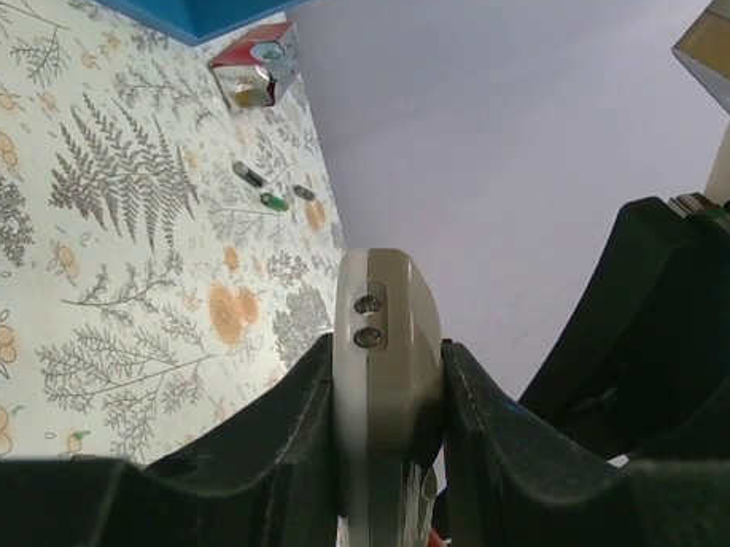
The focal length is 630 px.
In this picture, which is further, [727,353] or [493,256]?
[493,256]

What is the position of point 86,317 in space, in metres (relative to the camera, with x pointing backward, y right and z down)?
(-0.323, -0.141, 0.022)

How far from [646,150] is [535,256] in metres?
0.194

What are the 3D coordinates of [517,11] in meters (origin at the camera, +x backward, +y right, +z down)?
(-0.823, 0.205, -0.349)

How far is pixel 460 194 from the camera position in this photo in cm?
83.7

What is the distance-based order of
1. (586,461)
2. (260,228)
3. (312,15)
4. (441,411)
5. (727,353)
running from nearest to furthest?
(586,461) → (441,411) → (727,353) → (260,228) → (312,15)

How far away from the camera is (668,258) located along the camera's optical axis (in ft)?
0.484

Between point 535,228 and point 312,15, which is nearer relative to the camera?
point 535,228

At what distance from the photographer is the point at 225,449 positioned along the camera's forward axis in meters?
0.083

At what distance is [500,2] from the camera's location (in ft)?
2.723

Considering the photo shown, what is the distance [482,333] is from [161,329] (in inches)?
20.68

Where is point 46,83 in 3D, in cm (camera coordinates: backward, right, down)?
(-34.7, -17.2, -10.3)

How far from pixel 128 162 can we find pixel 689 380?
0.346 meters

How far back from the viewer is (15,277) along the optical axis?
0.287m

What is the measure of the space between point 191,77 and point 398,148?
1.277ft

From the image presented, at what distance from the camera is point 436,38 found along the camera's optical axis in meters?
0.853

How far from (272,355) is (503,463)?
1.484ft

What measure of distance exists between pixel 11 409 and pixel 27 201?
0.102 metres

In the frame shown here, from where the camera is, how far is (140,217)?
395mm

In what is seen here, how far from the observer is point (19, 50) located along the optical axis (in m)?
0.334

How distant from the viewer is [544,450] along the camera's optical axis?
0.081 m

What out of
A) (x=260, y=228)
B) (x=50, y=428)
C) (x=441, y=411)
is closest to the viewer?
(x=441, y=411)

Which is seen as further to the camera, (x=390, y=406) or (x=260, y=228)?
(x=260, y=228)
